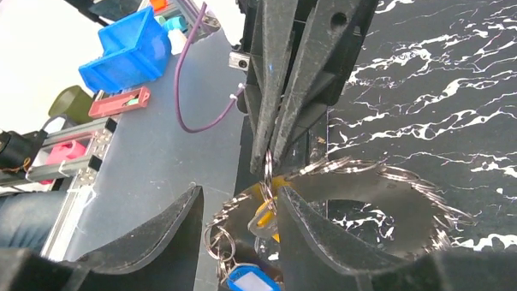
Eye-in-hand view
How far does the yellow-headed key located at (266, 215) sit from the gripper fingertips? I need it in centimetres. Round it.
3
